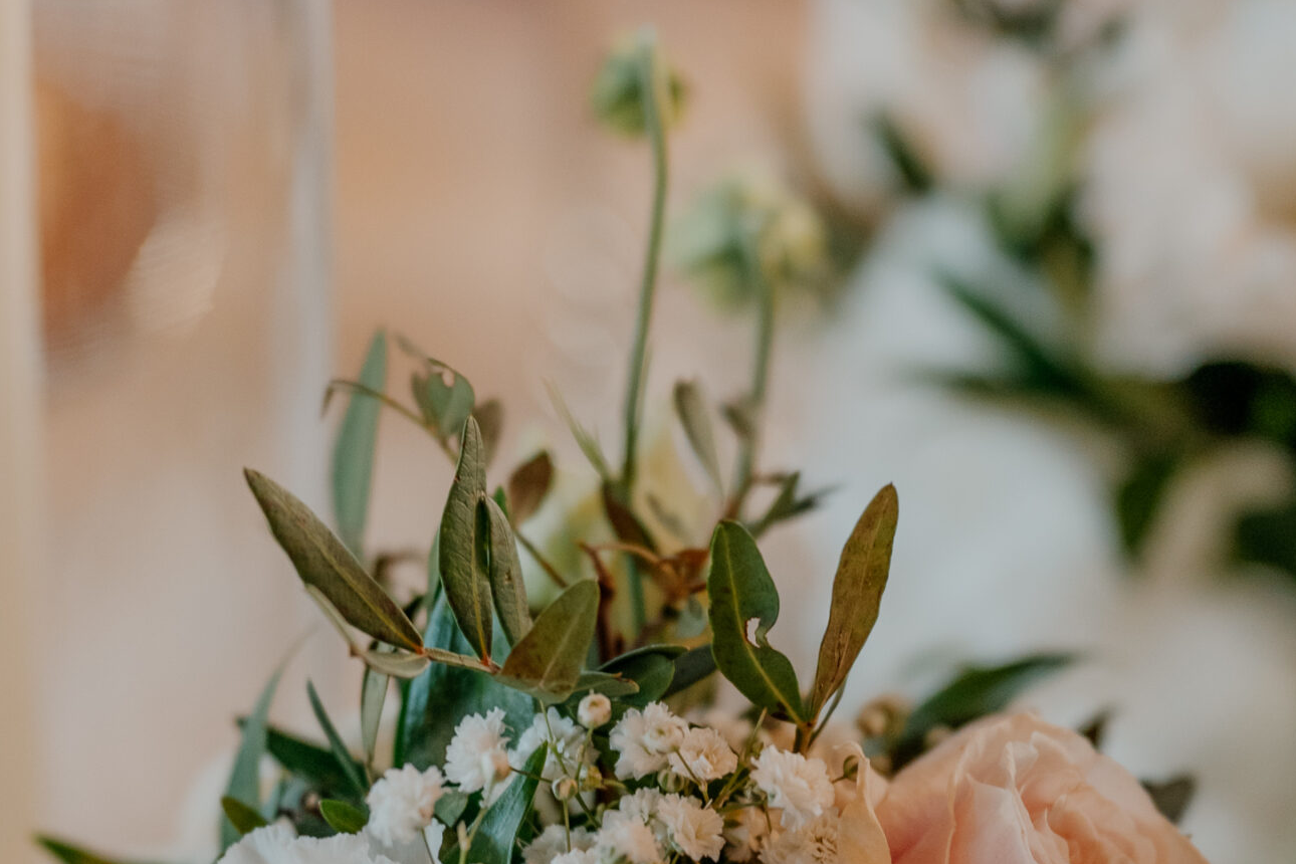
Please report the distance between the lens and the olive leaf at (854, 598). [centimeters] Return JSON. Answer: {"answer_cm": 28.2}
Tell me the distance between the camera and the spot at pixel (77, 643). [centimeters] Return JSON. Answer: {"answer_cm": 42.6}
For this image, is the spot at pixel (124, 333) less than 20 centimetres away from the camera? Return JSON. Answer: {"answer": false}
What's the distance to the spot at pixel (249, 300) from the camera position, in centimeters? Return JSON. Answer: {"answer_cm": 41.5}
